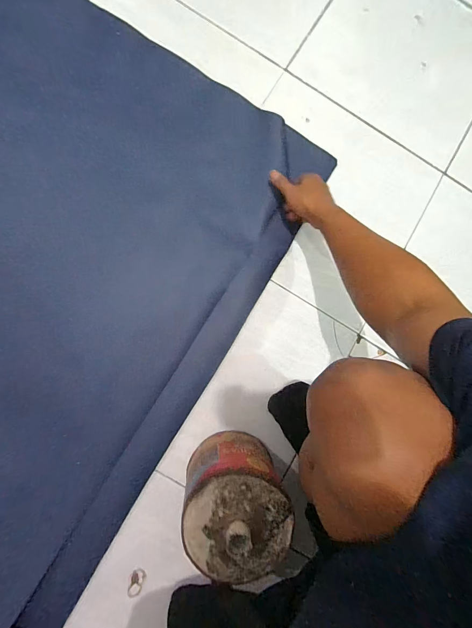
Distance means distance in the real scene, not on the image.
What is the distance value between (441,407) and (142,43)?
77.0cm

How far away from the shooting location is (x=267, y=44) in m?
0.648

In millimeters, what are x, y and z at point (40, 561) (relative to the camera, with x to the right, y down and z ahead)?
(-312, 394, 491)

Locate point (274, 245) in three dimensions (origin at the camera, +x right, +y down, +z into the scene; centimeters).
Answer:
(7.6, -13.4, 59.9)

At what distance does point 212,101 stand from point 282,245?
1.016 feet

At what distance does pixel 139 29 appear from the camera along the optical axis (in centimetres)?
61.5

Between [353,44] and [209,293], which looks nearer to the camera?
[209,293]

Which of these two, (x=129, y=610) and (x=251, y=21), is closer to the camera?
(x=129, y=610)

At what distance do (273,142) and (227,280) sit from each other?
0.277 metres

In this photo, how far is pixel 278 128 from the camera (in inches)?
23.03

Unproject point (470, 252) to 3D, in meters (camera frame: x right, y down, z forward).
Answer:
(0.513, -0.136, 0.676)

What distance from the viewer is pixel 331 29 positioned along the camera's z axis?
0.663 meters

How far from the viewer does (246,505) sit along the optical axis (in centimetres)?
40.4

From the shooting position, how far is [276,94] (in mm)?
636

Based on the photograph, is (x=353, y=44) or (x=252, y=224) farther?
(x=353, y=44)

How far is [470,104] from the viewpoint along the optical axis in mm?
686

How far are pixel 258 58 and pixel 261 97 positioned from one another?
3.54 inches

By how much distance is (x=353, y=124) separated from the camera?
2.087 feet

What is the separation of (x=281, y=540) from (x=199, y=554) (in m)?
0.109

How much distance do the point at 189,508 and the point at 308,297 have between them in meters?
0.402

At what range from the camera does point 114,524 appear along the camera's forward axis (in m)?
0.531
